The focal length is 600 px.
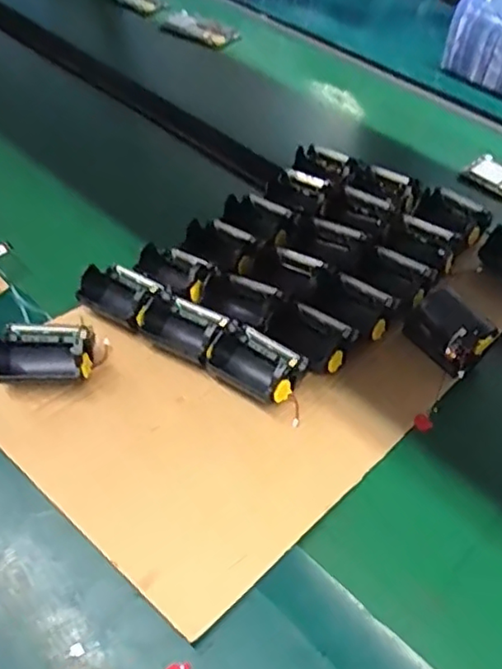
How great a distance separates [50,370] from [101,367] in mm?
42

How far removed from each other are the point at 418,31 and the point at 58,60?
0.67m

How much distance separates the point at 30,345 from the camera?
508mm

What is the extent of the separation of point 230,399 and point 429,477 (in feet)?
0.57

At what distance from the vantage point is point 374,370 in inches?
20.92

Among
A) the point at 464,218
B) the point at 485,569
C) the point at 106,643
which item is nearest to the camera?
the point at 106,643

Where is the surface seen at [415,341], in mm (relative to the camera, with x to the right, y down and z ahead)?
(148, 7, 534)

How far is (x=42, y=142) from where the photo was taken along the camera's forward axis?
4.533 feet

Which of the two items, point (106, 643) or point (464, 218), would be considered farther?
point (464, 218)

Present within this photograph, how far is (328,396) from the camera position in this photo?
51.1 cm

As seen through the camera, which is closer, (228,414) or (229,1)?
(228,414)

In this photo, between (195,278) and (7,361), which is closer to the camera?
(7,361)

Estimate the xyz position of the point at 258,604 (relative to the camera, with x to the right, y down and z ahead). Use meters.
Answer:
(0.005, 0.178, 0.379)

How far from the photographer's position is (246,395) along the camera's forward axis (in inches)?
20.03

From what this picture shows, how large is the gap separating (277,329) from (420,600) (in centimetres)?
24.9

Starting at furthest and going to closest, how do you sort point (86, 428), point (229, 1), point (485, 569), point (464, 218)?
point (229, 1), point (464, 218), point (86, 428), point (485, 569)

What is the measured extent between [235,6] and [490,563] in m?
1.04

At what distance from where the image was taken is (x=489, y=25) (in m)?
0.85

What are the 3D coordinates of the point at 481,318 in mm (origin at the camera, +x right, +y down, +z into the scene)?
(202, -13, 517)

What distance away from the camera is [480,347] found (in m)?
0.51

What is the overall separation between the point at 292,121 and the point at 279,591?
135.8cm

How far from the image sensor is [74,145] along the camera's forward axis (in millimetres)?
1393

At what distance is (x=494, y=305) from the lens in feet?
1.88
